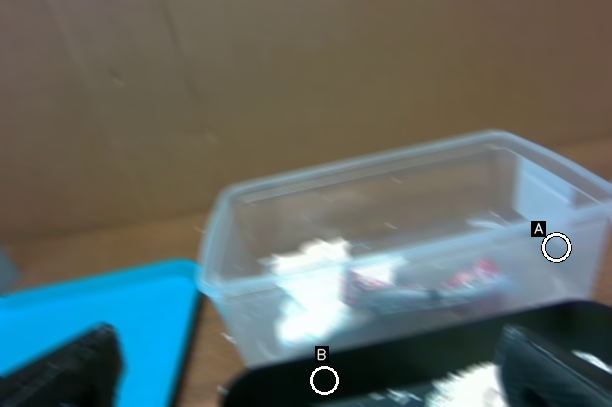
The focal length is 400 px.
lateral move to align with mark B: 11 mm right.
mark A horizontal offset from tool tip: 177 mm right.
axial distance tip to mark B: 129 mm.
